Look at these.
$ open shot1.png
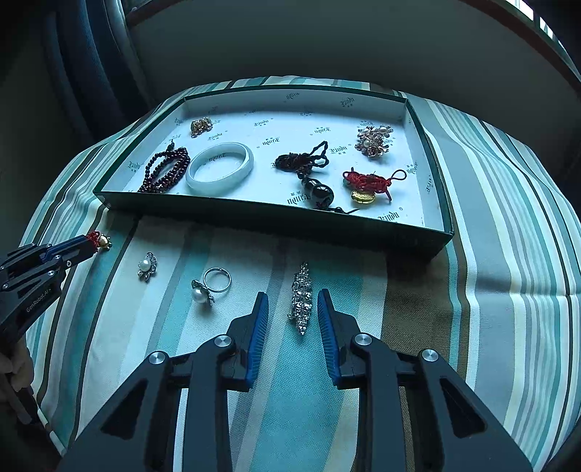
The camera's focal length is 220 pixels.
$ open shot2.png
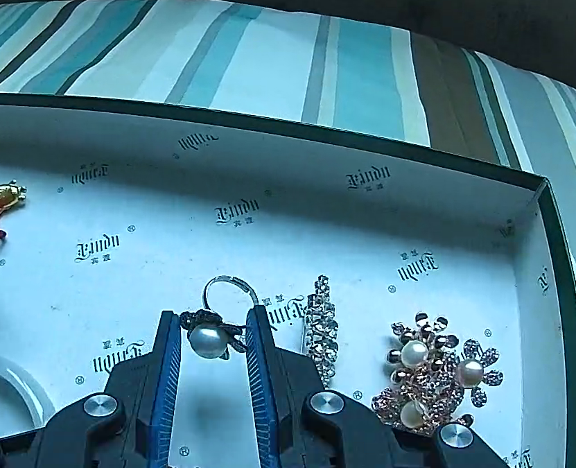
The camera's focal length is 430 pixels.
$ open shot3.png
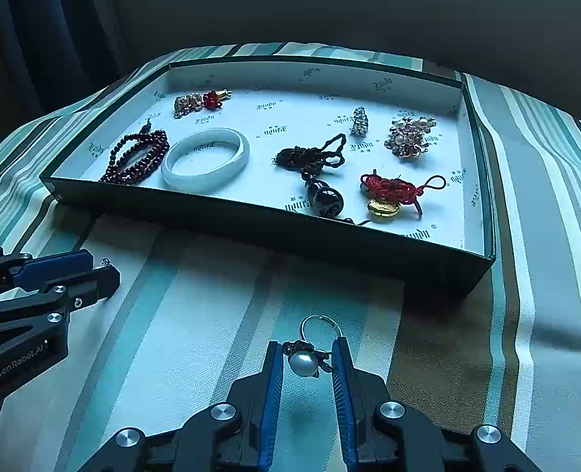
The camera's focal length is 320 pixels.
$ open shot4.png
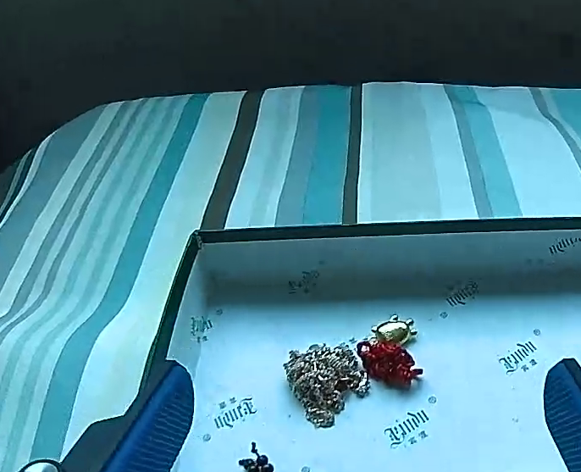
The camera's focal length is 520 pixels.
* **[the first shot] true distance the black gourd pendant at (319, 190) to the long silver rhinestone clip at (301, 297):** 0.079 m
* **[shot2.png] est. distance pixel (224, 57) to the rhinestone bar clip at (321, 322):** 0.179 m
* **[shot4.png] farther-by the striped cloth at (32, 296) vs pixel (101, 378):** 0.066 m
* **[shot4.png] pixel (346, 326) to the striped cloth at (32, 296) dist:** 0.202 m
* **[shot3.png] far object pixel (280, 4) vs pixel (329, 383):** pixel (280, 4)
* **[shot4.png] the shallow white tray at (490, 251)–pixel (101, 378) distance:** 0.196 m
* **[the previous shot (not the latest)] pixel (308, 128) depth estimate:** 0.254 m
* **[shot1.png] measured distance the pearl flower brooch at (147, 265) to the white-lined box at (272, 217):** 0.108 m
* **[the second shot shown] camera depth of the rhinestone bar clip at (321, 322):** 0.148 m
